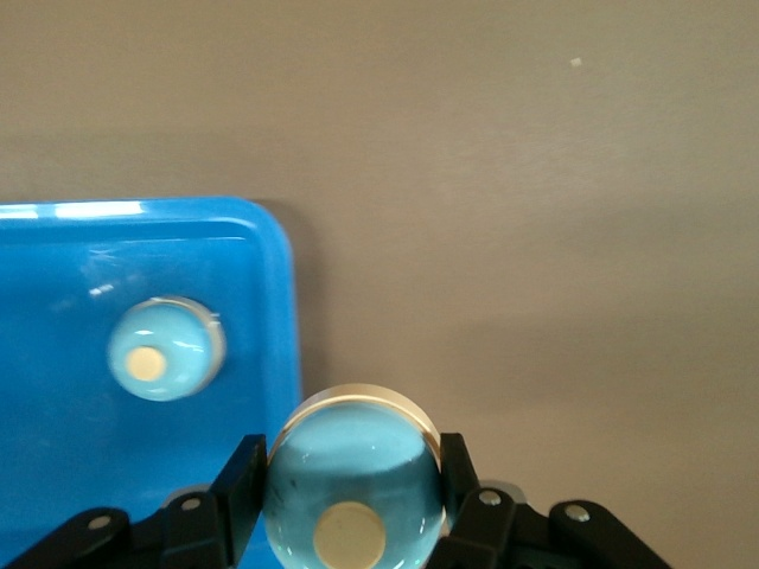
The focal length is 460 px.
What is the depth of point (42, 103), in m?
0.273
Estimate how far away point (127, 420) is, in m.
0.302
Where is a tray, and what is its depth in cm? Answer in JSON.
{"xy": [85, 445], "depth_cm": 30.2}
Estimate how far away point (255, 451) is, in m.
0.143
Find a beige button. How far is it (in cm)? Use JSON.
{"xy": [349, 534], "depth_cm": 12.7}
